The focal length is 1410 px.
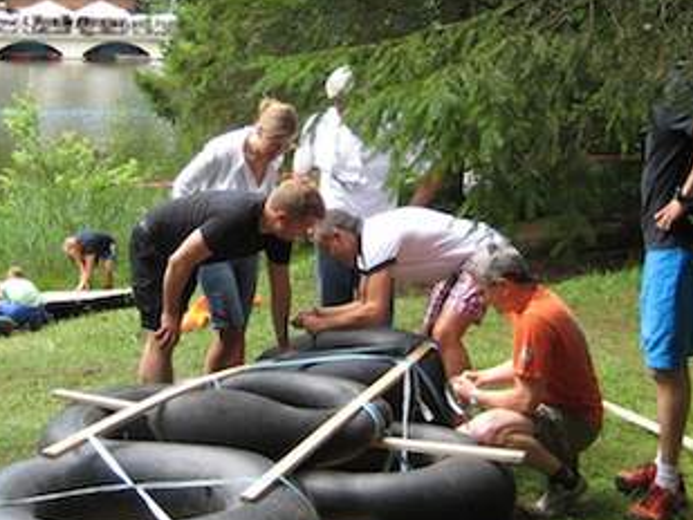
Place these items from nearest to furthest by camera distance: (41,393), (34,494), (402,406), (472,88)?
(472,88), (34,494), (402,406), (41,393)

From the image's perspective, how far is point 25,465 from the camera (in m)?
4.94

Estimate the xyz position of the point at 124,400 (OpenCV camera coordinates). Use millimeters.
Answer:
(-907, 572, 5780)

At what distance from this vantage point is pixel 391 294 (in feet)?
20.6

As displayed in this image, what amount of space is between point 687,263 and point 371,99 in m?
1.78

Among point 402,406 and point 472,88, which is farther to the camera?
point 402,406

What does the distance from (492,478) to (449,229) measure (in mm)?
1306

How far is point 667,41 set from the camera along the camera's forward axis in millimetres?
3946

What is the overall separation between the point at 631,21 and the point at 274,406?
7.03 ft

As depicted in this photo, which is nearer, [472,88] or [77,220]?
[472,88]

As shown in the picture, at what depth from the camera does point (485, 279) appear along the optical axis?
5.30m

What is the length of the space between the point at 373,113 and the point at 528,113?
44 cm

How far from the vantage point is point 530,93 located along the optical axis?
12.9 ft

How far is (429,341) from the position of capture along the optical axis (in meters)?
6.21

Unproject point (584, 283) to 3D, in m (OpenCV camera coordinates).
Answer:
(1.86, 0.18, 11.10)

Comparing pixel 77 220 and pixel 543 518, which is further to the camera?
pixel 77 220

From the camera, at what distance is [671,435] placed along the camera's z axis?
531 cm

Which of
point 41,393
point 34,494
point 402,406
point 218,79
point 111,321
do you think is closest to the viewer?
point 34,494

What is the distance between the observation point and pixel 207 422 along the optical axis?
5349mm

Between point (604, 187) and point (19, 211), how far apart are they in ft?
26.7

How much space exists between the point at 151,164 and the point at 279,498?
1926 cm

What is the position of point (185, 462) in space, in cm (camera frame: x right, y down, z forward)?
(-56, 71, 494)

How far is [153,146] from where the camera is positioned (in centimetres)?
2841
